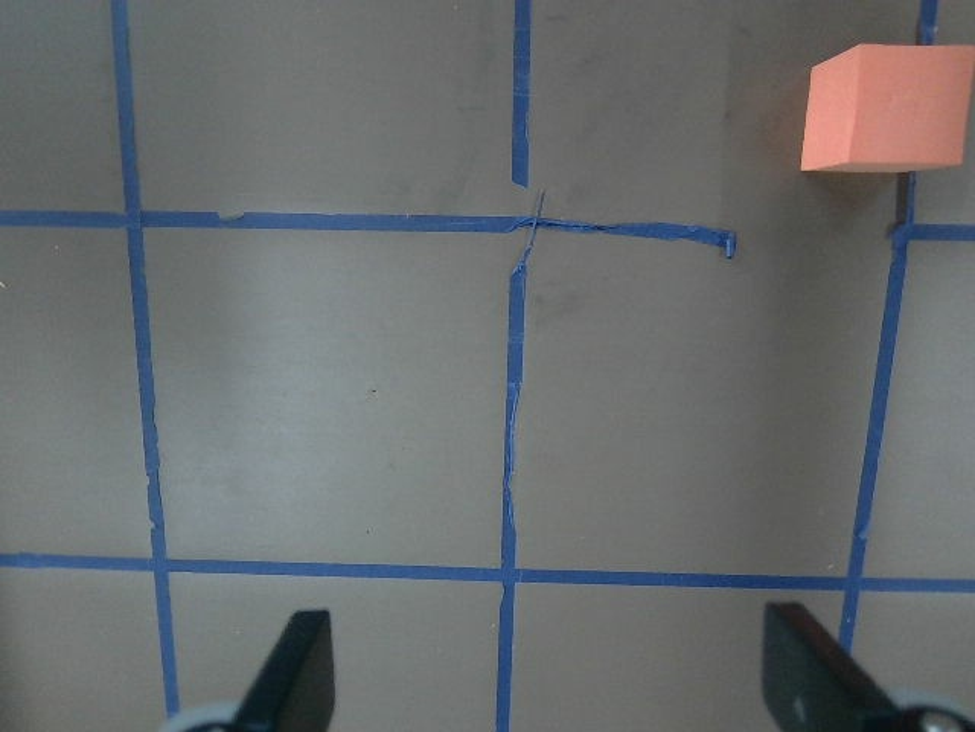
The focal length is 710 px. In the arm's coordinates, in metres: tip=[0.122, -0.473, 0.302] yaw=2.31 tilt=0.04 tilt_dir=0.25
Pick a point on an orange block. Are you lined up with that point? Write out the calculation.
Orange block: at (888, 105)
Going straight down, the gripper lands at: (521, 391)
Error right in the picture ≈ 0.192 m
Error up in the picture ≈ 0.159 m
Picture right, in the arm's axes = (cos(yaw), sin(yaw)) = (cos(2.31), sin(2.31)) = (-0.674, 0.739)
Picture up, in the arm's axes = (-sin(yaw), cos(yaw)) = (-0.739, -0.674)
Move = error right · picture right + error up · picture up = 0.192 · (-0.674, 0.739) + 0.159 · (-0.739, -0.674) = (-0.247, 0.035) m
Target = tip + move = (0.122, -0.473) + (-0.247, 0.035) = (-0.125, -0.438) m
Length of the move = √((-0.247)² + 0.035²) = 0.249 m
Lined up (within 0.02 m)? 0.249 ≥ 0.02, so no
